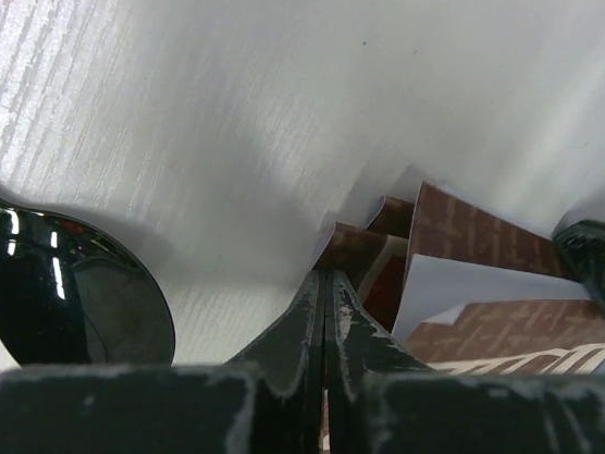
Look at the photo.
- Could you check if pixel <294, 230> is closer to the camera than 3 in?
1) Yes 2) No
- 2
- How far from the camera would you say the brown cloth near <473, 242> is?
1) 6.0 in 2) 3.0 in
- 1
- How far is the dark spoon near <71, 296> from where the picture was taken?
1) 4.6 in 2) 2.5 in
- 1
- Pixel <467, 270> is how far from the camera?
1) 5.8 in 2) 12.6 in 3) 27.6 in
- 1
